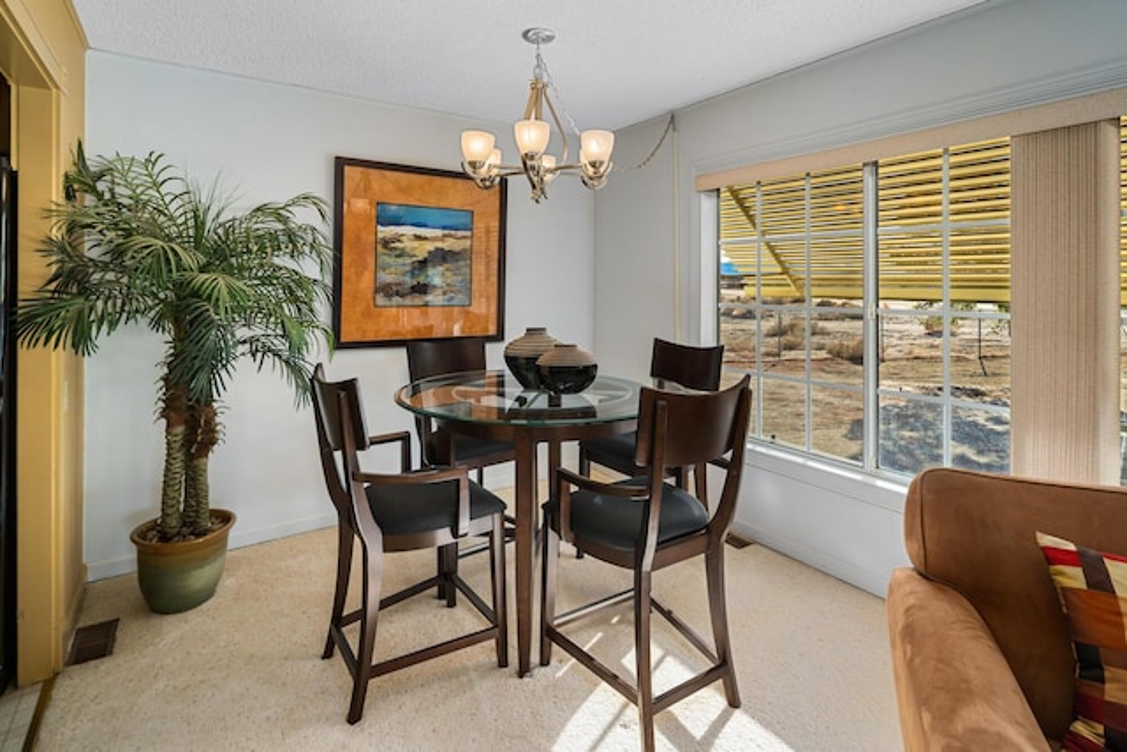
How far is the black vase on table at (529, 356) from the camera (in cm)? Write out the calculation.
Endpoints: (530, 327), (530, 389)
Real size ≈ 26.5 cm
Size in pixels = 389 − 327 = 62 px
Focal length ≈ 600 px
Distance = focal length × real size / size in pixels = 600 × 26.5 / 62 = 256.5 cm
